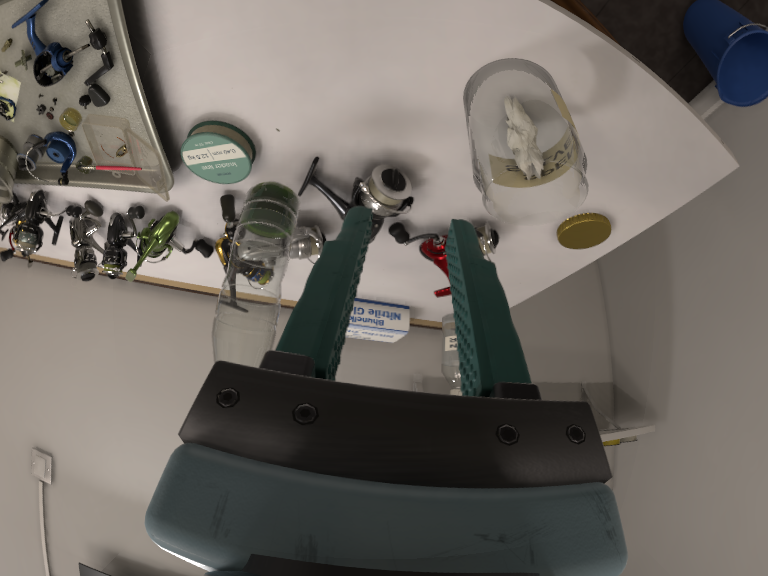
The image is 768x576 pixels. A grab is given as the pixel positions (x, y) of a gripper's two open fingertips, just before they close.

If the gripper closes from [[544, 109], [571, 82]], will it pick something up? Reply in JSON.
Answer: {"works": true}

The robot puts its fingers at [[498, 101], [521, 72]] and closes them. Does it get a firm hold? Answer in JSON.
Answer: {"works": false, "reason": "misses"}

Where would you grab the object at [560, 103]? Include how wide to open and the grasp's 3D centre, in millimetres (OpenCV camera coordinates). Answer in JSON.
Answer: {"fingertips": [[546, 104], [569, 87]], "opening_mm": 24, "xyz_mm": [133, -146, 212]}

